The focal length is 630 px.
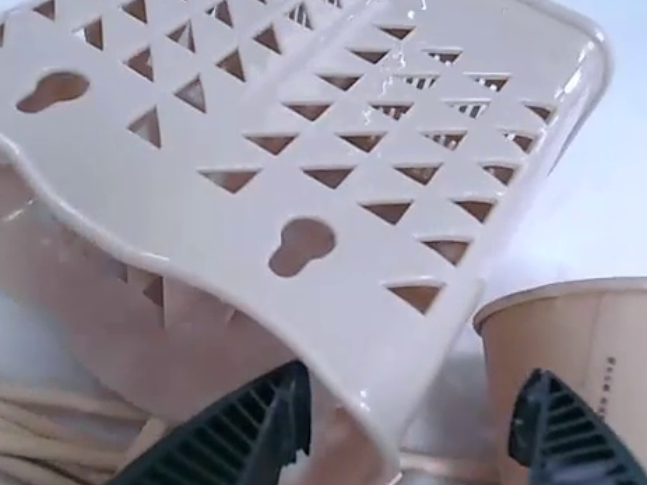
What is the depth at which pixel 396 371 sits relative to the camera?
0.127 metres

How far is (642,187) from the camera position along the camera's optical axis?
0.896 feet

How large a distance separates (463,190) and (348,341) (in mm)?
54

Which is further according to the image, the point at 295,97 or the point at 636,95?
the point at 636,95

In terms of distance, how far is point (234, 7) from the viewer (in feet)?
0.607

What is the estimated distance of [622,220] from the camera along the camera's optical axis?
263 millimetres

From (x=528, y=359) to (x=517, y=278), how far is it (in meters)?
0.087

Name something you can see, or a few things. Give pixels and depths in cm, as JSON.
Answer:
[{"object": "basket", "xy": [299, 126], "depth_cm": 16.2}]

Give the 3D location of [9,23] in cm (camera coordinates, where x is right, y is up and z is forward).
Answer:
(-7.9, 5.5, 16.3)

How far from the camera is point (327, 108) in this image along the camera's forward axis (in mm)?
168

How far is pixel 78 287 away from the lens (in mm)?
207

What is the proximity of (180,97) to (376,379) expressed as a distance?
8.6 centimetres

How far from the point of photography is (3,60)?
0.154m

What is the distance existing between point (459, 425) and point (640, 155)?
0.156 m

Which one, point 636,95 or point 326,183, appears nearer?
point 326,183

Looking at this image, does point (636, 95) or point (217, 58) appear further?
point (636, 95)

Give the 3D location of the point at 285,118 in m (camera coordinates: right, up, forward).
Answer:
(-0.010, 0.032, 0.163)

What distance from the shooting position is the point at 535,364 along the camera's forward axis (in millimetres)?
157
